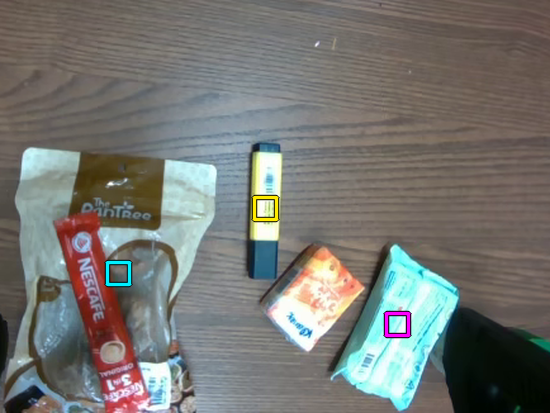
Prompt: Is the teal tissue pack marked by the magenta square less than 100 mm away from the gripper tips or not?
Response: no

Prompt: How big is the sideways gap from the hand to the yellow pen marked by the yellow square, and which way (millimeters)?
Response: Centering the tool tip on the yellow pen marked by the yellow square calls for a sideways translation of 39 mm right.

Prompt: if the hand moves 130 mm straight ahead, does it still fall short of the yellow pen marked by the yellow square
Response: yes

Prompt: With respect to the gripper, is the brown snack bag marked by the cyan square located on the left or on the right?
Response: Relative to my fingers, the brown snack bag marked by the cyan square is on my left.

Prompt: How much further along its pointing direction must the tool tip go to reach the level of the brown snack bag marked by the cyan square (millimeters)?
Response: Depth-wise, along the approach, the brown snack bag marked by the cyan square lies in front of the fingers by 185 mm.

